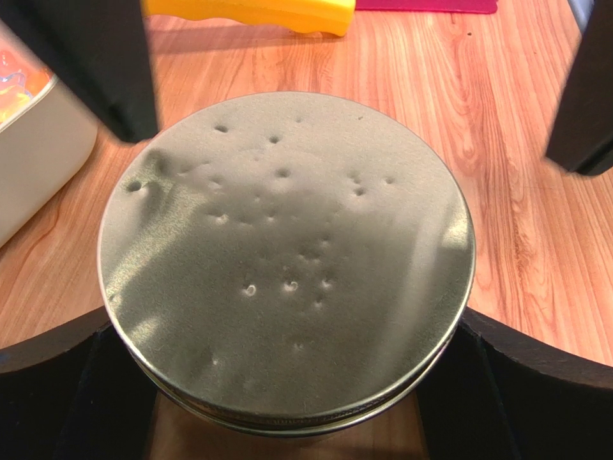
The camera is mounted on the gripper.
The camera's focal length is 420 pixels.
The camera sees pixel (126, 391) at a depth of 103 millimeters.
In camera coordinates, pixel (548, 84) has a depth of 222 millimeters.
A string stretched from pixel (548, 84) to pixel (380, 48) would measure 90 millimeters.
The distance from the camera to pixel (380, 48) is 234 millimeters.
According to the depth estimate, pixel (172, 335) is 75 millimeters from the camera.
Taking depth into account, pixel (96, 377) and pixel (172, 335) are 28 millimeters apart.
